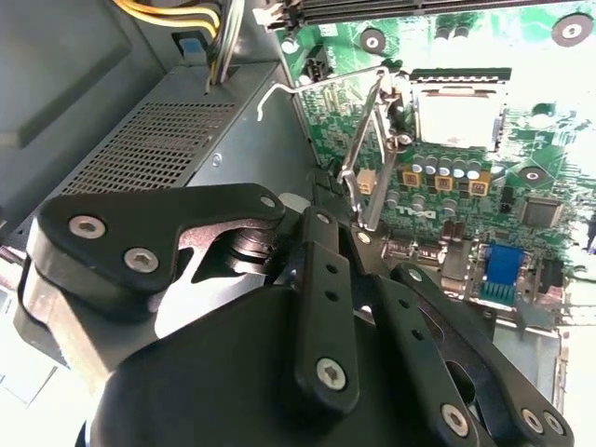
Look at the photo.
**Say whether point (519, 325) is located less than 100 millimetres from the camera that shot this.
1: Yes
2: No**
2

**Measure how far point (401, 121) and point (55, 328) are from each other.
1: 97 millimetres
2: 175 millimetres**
2

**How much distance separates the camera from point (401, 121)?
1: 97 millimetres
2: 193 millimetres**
2

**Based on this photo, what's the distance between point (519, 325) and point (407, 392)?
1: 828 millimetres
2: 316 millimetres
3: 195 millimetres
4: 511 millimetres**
3

